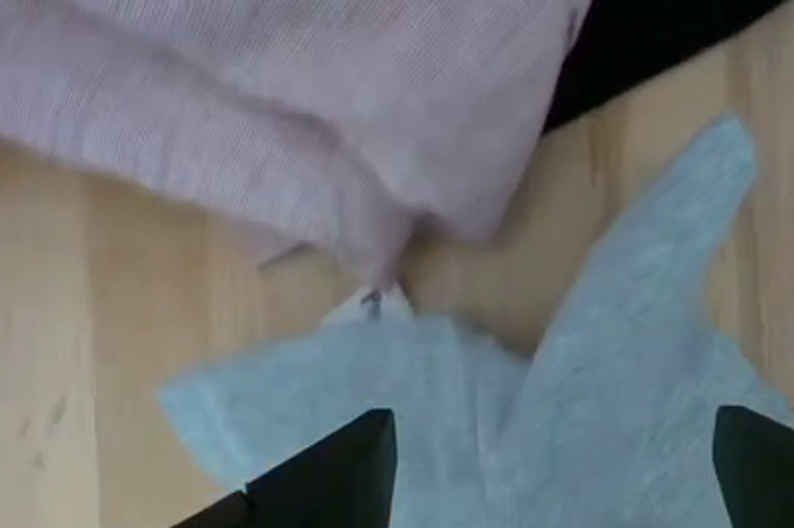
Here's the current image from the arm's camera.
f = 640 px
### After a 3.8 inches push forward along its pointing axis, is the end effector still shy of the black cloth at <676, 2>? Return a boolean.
true

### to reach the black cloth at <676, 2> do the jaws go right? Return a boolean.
true

